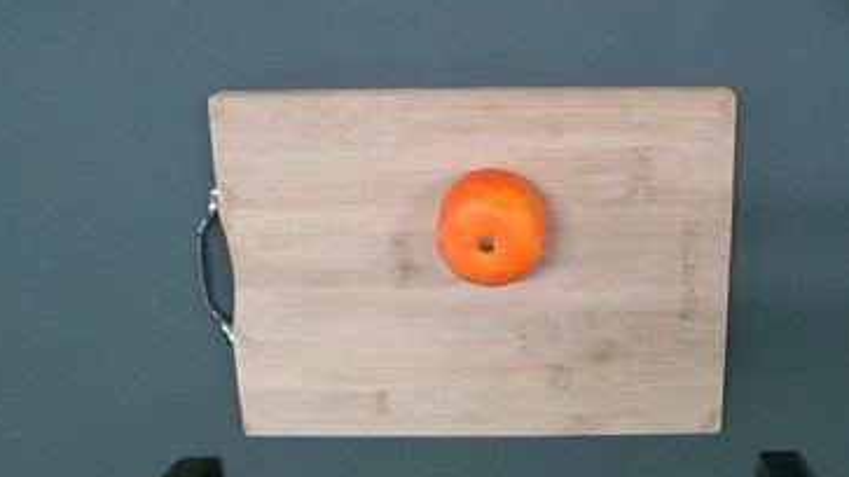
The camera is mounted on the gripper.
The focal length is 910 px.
<question>i wonder if the cutting board at (361, 337) is wider than 500 mm
Return a boolean.</question>
<answer>false</answer>
<question>Tell me how wide the orange is.</question>
<answer>66 mm</answer>
<question>Say which is more distant from the camera: the orange or the cutting board at (361, 337).</question>
<answer>the cutting board</answer>
